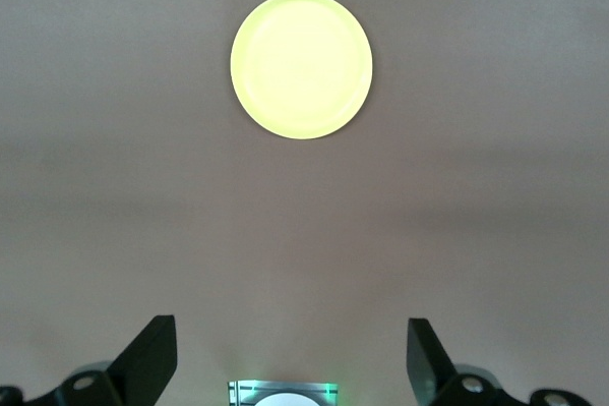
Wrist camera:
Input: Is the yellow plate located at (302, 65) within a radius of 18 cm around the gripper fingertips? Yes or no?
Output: No
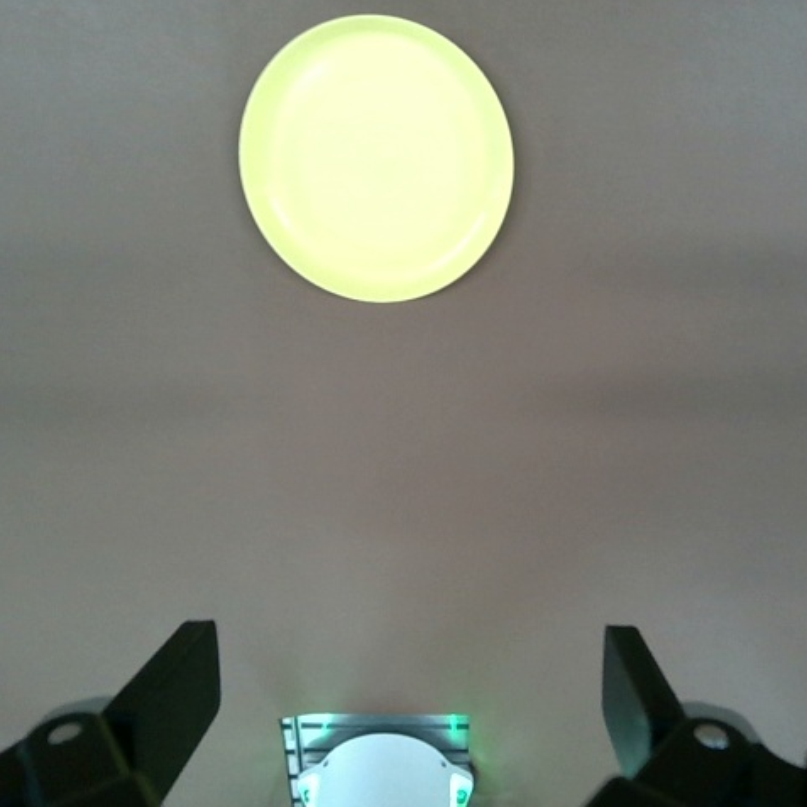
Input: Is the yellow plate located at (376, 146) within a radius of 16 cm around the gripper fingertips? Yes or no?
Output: No
